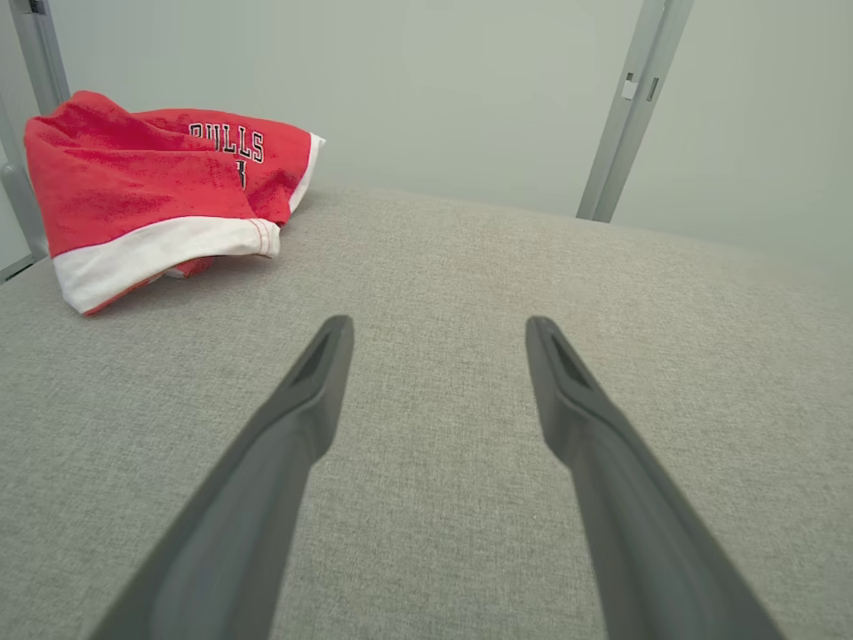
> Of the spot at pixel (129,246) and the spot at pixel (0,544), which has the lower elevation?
The spot at pixel (0,544).
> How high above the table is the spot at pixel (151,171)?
5.4 cm.
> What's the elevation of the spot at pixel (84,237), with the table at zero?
3.7 cm.
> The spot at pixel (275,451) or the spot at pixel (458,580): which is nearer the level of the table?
The spot at pixel (458,580).
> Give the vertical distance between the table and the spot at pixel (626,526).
13.1 cm.
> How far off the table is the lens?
19.4 cm.
